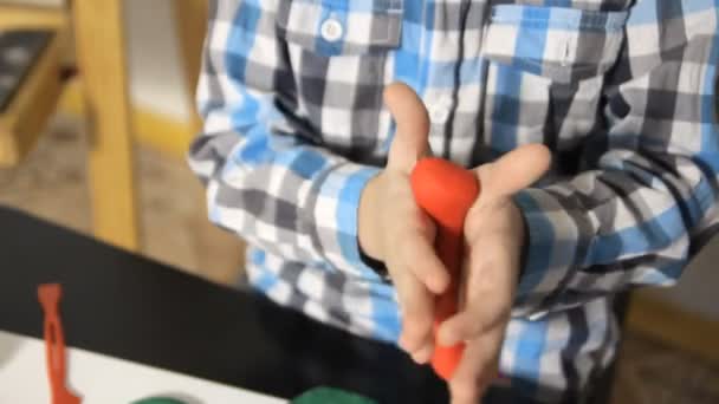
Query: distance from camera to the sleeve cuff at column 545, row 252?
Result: 70.1 cm
